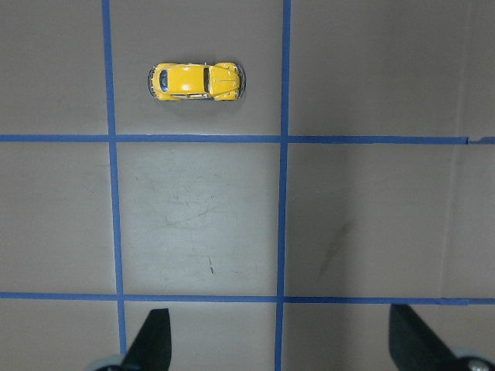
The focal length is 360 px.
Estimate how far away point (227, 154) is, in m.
0.505
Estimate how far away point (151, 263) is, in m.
0.533
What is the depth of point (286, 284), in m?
0.536
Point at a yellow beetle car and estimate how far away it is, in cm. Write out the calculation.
Position in the image: (172, 81)
Edge pixels: (148, 82), (244, 81)
Span in pixels = √((244 - 148)² + (82 - 81)²) = 96 px
True span ≈ 12.9 cm
Depth = focal length · true span / span in pixels = 360 · 12.9 / 96 = 48.4 cm
